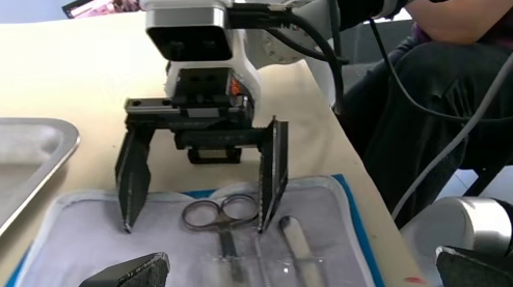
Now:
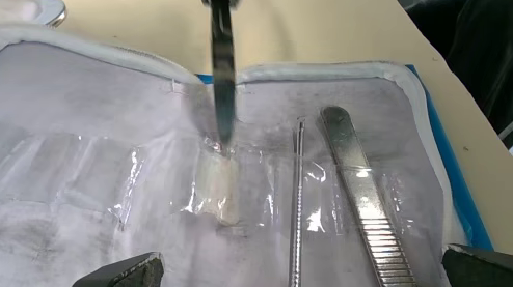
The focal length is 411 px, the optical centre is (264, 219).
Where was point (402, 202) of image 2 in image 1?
[334, 279]
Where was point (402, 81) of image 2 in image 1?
[334, 188]
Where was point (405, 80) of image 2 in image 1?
[336, 187]
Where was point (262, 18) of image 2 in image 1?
hidden
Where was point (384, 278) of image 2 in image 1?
out of view
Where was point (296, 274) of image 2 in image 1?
out of view
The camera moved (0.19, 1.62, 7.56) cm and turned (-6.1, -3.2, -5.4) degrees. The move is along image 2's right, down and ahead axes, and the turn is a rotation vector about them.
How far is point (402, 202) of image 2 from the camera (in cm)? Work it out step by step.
In image 1: (334, 279)
Lens distortion: small
Without the rotation = (334, 279) rotated by (6.1, 3.2, 5.4) degrees = (353, 243)
Parallax in x = 353 - 402 = -49 px
Pixels from centre = 353 - 264 = 89 px
Depth = (focal length * move right - pixels from centre * move ahead) / parallax = (411 * 0.19 - 89 * 7.56) / (-49) = (78.09 - 672.84) / (-49) = -594.75 / (-49) = 12.1 cm
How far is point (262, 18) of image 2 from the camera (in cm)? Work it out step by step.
In image 1: hidden, so can't triangulate
Depth ~ 22.4 cm
